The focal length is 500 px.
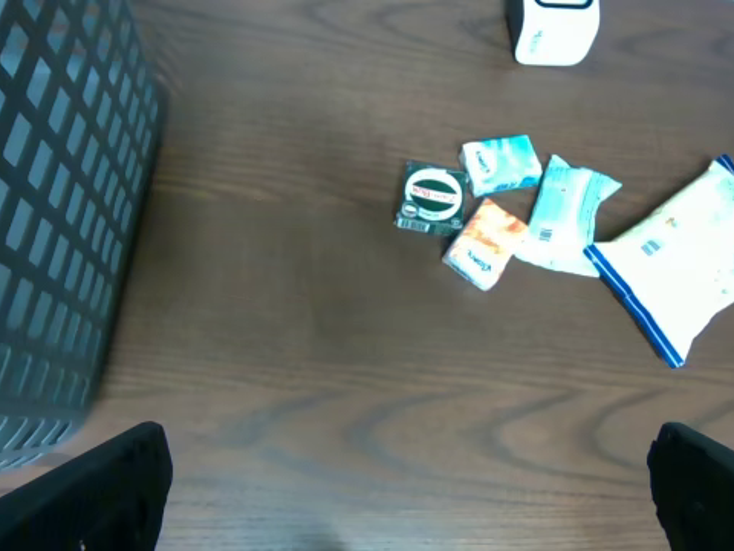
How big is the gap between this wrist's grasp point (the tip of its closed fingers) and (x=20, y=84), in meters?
0.268

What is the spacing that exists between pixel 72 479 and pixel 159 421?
37.6 cm

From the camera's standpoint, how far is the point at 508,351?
0.452 metres

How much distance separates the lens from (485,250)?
454 millimetres

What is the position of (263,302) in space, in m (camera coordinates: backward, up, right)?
(-0.455, -0.024, -0.092)

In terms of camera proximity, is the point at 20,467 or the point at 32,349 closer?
the point at 32,349

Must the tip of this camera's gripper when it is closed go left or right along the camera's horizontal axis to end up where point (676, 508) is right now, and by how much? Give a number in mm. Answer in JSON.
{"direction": "right", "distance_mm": 48}

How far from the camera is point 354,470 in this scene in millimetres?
411

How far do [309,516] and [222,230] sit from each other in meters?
0.262

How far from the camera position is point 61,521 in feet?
0.232

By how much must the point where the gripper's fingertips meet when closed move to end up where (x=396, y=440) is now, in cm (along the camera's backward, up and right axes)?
(-32.6, -10.6, 1.9)

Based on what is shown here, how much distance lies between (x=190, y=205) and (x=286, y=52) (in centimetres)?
20.7

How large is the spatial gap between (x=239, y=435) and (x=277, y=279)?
0.453ft

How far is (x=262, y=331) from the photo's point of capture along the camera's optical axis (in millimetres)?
446

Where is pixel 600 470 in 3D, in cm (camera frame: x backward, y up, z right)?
(-42.0, -17.2, 20.6)

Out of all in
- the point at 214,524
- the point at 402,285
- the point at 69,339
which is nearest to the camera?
the point at 69,339

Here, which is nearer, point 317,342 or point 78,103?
point 78,103

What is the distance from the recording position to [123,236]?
41.7 centimetres

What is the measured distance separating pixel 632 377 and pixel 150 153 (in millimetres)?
489

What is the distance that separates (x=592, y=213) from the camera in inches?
18.37

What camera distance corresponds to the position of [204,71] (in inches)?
21.09

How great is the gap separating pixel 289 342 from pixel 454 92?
32.8 centimetres

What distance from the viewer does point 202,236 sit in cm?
47.3

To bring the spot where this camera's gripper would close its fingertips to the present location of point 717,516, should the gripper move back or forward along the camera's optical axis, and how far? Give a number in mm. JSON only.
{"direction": "back", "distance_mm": 23}

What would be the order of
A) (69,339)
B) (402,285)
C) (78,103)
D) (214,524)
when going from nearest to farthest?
(78,103), (69,339), (214,524), (402,285)

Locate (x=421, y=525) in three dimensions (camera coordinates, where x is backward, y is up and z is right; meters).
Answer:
(-0.399, -0.203, 0.045)

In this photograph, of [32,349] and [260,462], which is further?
[260,462]
